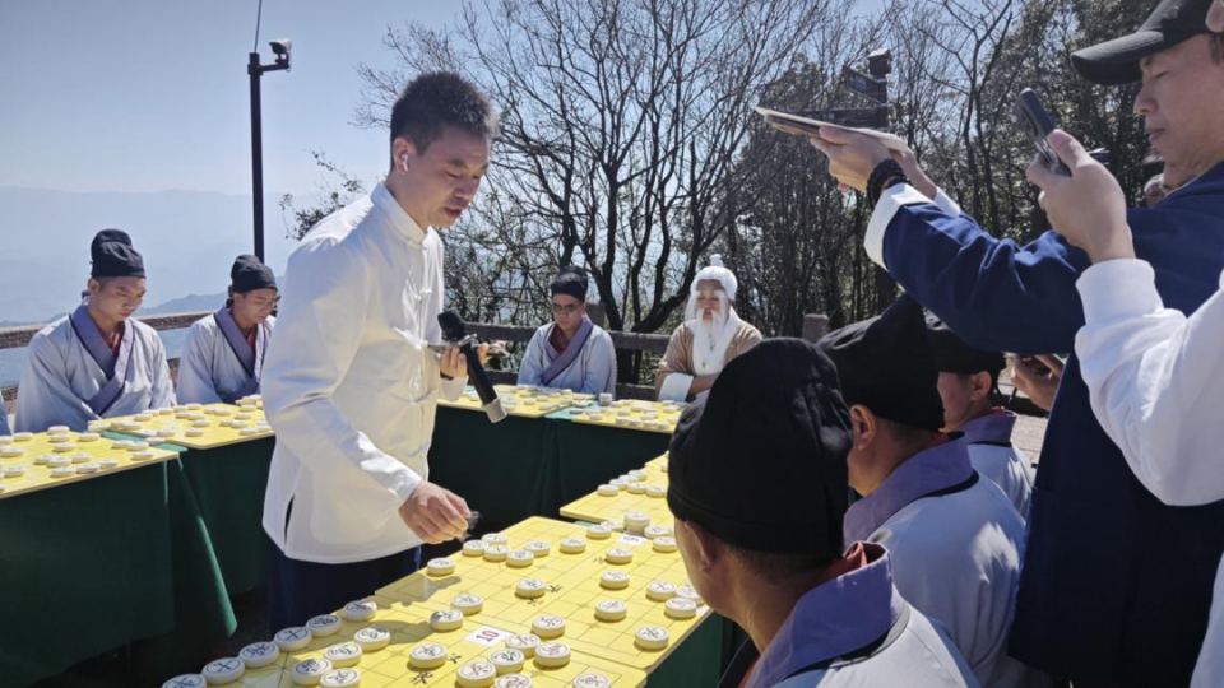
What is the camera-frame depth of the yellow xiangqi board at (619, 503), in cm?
260.4
